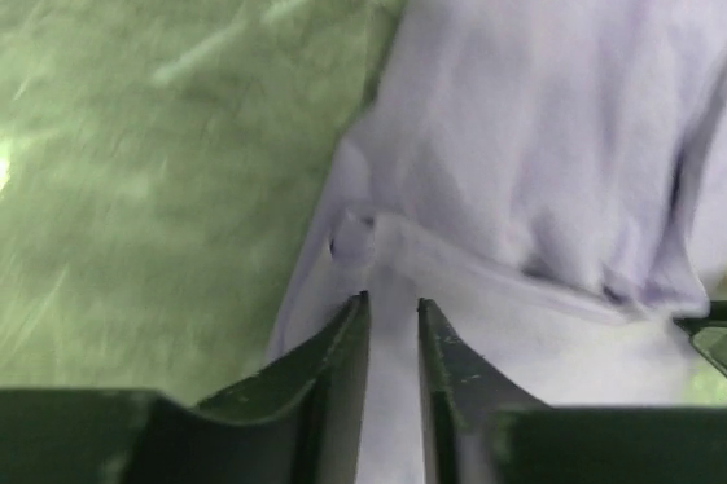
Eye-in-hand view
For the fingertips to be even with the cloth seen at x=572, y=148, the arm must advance 2.4 inches.
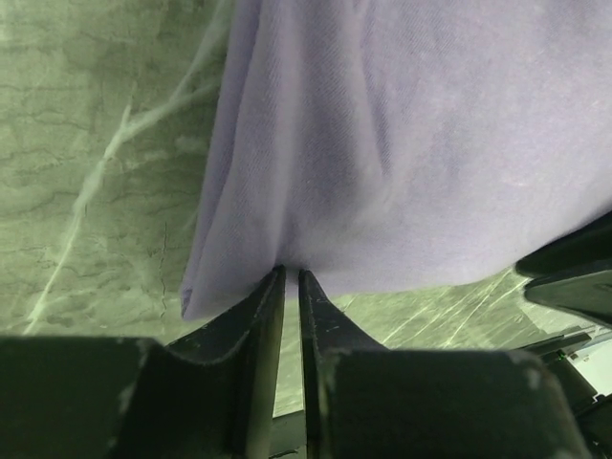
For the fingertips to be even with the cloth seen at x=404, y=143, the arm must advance 0.5 inches.
